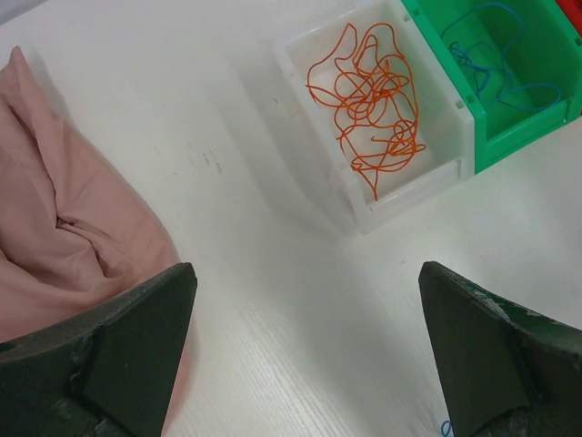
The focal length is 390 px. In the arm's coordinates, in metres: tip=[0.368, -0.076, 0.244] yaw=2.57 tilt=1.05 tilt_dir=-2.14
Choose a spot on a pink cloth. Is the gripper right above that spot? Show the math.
Pink cloth: at (44, 238)
Spot straight below the gripper: (311, 280)
Error right in the picture ≈ -0.240 m
Error up in the picture ≈ 0.037 m
Picture right, in the arm's axes = (cos(yaw), sin(yaw)) = (cos(2.57), sin(2.57)) = (-0.841, 0.541)
Picture up, in the arm's axes = (-sin(yaw), cos(yaw)) = (-0.541, -0.841)
Move = error right × picture right + error up × picture up = -0.240 × (-0.841, 0.541) + 0.037 × (-0.541, -0.841) = (0.182, -0.161) m
Goal = tip + move = (0.368, -0.076) + (0.182, -0.161) = (0.550, -0.237) m
Length of the move = √(0.182² + (-0.161)²) = 0.243 m
Lined up (within 0.02 m)? 0.243 ≥ 0.02, so no
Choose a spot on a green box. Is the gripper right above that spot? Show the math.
Green box: at (547, 55)
Spot straight below the gripper: (311, 280)
Error right in the picture ≈ 0.221 m
Error up in the picture ≈ 0.202 m
Picture right, in the arm's axes = (cos(yaw), sin(yaw)) = (cos(2.57), sin(2.57)) = (-0.841, 0.541)
Picture up, in the arm's axes = (-sin(yaw), cos(yaw)) = (-0.541, -0.841)
Move = error right × picture right + error up × picture up = 0.221 × (-0.841, 0.541) + 0.202 × (-0.541, -0.841) = (-0.295, -0.050) m
Goal = tip + move = (0.368, -0.076) + (-0.295, -0.050) = (0.073, -0.126) m
Length of the move = √((-0.295)² + (-0.050)²) = 0.299 m
Lined up (within 0.02 m)? 0.299 ≥ 0.02, so no
